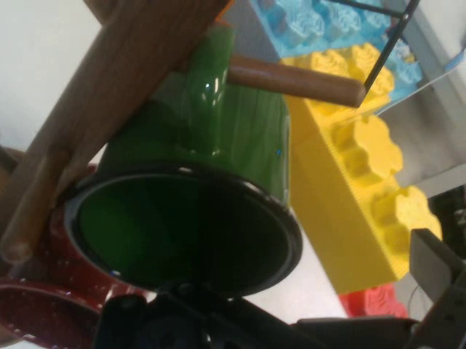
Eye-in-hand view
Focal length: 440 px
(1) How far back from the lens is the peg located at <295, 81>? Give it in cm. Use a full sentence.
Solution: Measured from the camera, the peg located at <295, 81> is 14.5 centimetres away.
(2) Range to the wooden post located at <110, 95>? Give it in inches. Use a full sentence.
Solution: The estimated depth of the wooden post located at <110, 95> from the camera is 6.2 inches.
